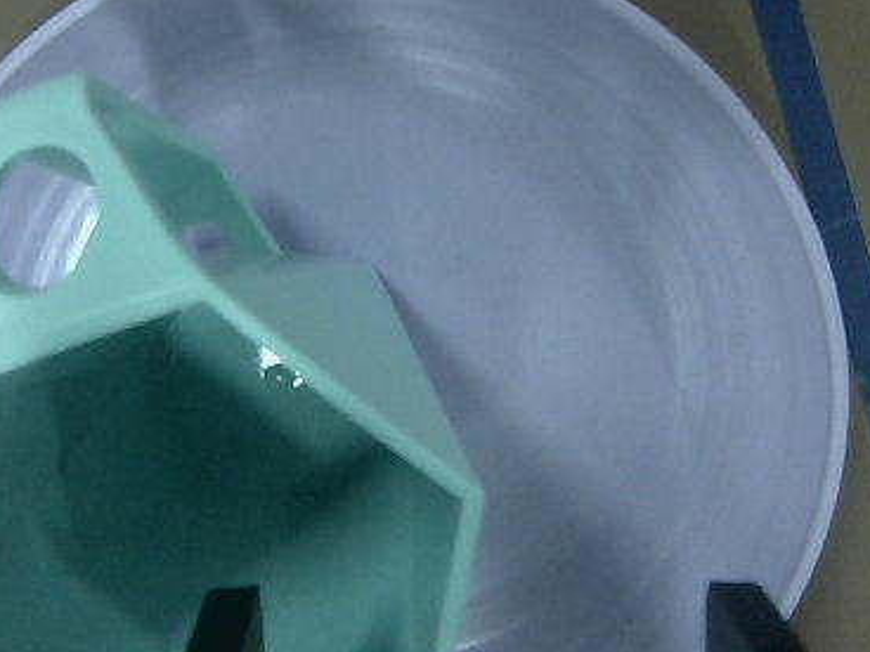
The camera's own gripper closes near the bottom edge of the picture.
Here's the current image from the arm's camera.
- the plate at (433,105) along-axis offset from fingertips (cm): 8
- shift to point the gripper at the plate (cm): left: 1 / up: 8
